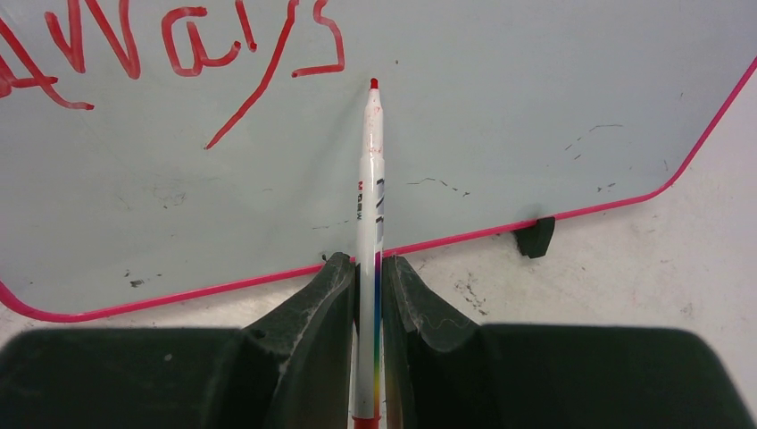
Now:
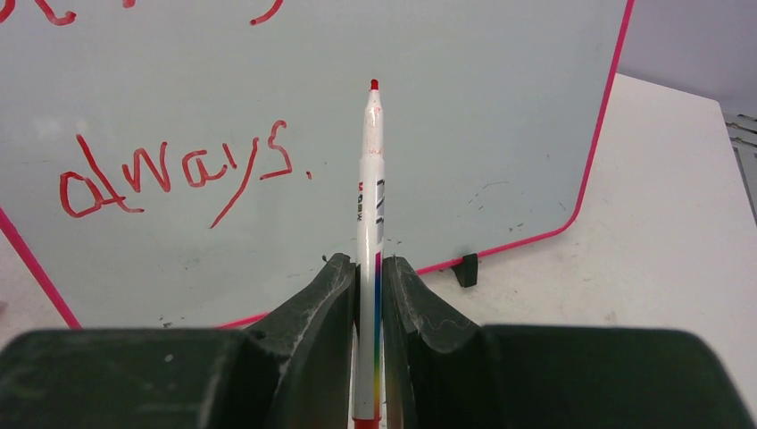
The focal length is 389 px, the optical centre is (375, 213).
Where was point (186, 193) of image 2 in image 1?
[167, 85]
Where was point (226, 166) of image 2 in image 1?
[239, 45]
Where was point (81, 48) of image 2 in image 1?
out of view
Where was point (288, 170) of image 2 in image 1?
[339, 66]
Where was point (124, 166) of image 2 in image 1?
[51, 18]
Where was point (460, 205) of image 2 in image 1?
[553, 152]
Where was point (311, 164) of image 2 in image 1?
[375, 60]
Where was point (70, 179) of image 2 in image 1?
out of view
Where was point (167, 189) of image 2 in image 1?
[134, 74]
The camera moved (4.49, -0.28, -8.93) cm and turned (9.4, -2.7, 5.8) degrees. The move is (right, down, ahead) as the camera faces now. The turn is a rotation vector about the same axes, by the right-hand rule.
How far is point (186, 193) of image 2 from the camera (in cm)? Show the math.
Same point in image 1: (167, 85)
Lens distortion: small
With the camera's turn undone = (167, 85) rotated by (-9.4, 2.7, -5.8) degrees = (189, 174)
Parallax in y = 174 − 193 = -19 px
Pixels from centre = 174 − 213 = -39 px
Depth = (focal length × move down − pixels from centre × move ahead) ÷ parallax = (389 × (-0.28) − (-39) × (-8.93)) ÷ (-19) = (-108.92 − 348.27) ÷ (-19) = -457.19 ÷ (-19) = 24.1 cm
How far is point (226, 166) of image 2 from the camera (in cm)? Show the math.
Same point in image 1: (239, 45)
Lens distortion: small
With the camera's turn undone = (239, 45) rotated by (-9.4, 2.7, -5.8) degrees = (254, 131)
Parallax in y = 131 − 166 = -35 px
Pixels from centre = 131 − 213 = -82 px
Depth = (focal length × move down − pixels from centre × move ahead) ÷ parallax = (389 × (-0.28) − (-82) × (-8.93)) ÷ (-35) = (-108.92 − 732.26) ÷ (-35) = -841.18 ÷ (-35) = 24.0 cm
